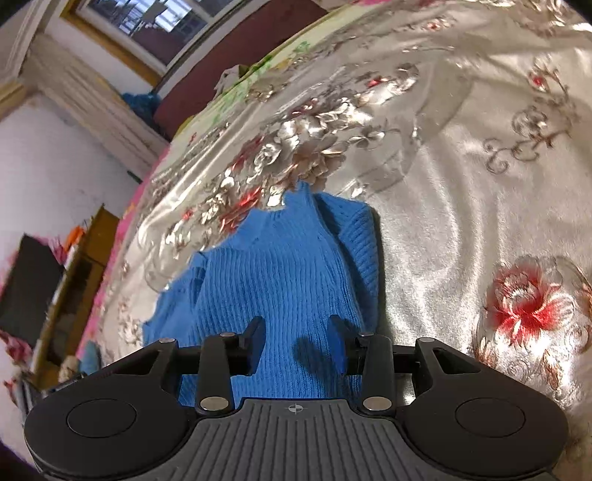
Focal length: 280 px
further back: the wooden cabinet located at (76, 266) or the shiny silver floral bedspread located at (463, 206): wooden cabinet
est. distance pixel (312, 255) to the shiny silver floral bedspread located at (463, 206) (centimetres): 11.7
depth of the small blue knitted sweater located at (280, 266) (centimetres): 20.7
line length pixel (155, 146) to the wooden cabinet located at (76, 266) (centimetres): 131.7
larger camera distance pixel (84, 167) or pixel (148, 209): pixel (84, 167)
